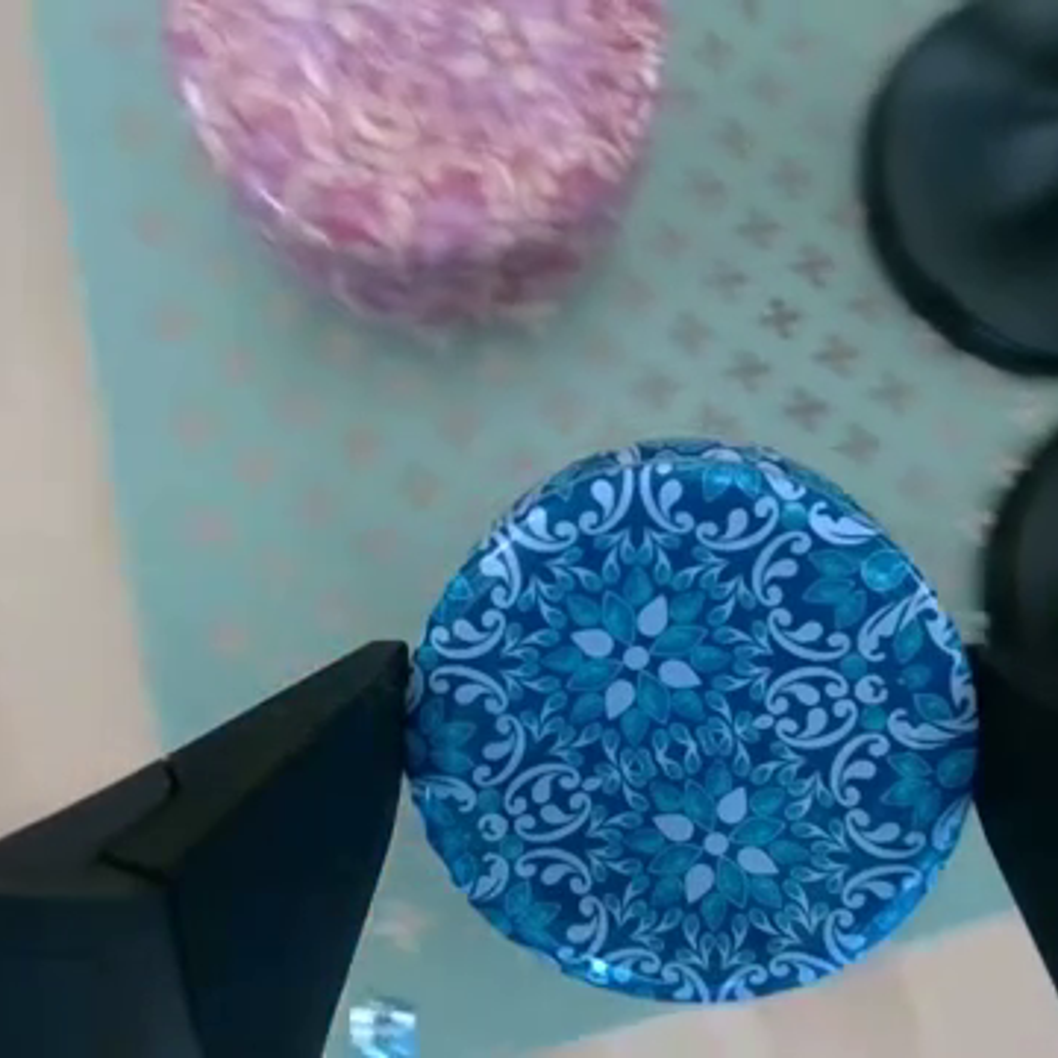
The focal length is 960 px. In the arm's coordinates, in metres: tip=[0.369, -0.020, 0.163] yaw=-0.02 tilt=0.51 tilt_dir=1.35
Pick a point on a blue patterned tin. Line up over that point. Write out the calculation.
Blue patterned tin: pixel (692, 715)
Where the gripper would land: (695, 684)
Offset right in the image ≈ -0.003 m
Offset up in the image ≈ -0.002 m
Image right, in the arm's axes = (cos(yaw), sin(yaw)) = (cos(-0.02), sin(-0.02)) = (1.000, -0.020)
Image up, in the arm's axes = (-sin(yaw), cos(yaw)) = (0.020, 1.000)
Move = offset right × image right + offset up × image up = -0.003 × (1.000, -0.020) + (-0.002) × (0.020, 1.000) = (-0.003, -0.002) m
Goal = tip + move = (0.369, -0.020) + (-0.003, -0.002) = (0.366, -0.022) m
Distance to move = √((-0.003)² + (-0.002)²) = 0.004 m
Lined up before the move (within 0.02 m)? 0.004 < 0.02, so yes
